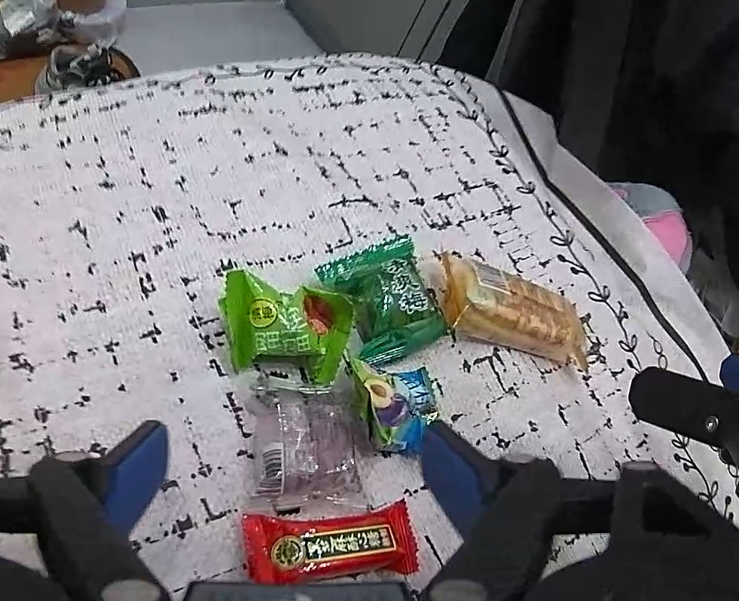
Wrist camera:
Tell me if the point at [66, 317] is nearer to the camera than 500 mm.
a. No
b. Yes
b. Yes
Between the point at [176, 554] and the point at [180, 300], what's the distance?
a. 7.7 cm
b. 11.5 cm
b. 11.5 cm
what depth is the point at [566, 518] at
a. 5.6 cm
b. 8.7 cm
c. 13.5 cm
b. 8.7 cm
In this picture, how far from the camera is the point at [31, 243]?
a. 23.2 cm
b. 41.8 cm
a. 23.2 cm
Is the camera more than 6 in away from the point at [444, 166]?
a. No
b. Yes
b. Yes
